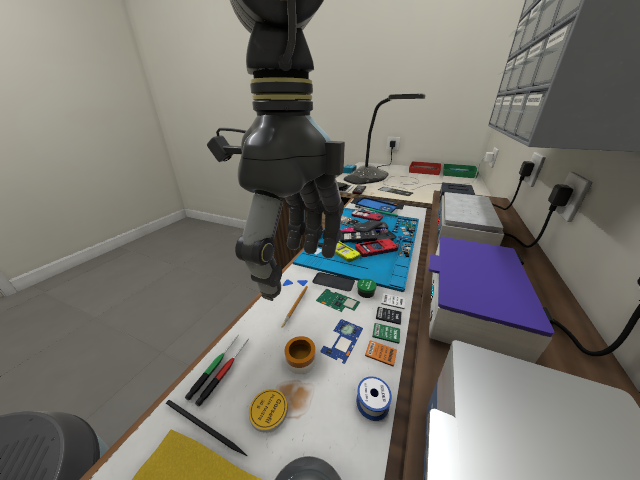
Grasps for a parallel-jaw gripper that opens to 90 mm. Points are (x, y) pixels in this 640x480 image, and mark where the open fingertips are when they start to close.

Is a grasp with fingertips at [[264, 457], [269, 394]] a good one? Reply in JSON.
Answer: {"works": false, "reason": "finger_hits_object"}

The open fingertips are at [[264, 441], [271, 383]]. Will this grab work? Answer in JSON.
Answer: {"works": true}

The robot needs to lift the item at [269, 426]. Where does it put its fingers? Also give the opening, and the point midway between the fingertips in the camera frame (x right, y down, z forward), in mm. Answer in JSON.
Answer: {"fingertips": [[241, 421], [294, 399]], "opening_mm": 77, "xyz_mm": [-74, 245, 353]}

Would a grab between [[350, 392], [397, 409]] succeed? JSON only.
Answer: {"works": true}

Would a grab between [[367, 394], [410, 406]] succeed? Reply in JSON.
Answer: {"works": false, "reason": "finger_hits_object"}

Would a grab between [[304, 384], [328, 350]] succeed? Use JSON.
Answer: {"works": false, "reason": "slips"}

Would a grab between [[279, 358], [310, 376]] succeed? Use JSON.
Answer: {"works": true}

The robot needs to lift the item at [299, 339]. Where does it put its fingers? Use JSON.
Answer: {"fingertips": [[279, 360], [321, 354]]}

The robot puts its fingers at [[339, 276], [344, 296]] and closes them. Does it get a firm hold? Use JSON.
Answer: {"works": false, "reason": "misses"}

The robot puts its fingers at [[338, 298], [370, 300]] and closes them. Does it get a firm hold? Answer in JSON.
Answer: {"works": false, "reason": "slips"}

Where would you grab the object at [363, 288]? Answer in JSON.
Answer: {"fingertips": [[352, 289], [379, 293]]}

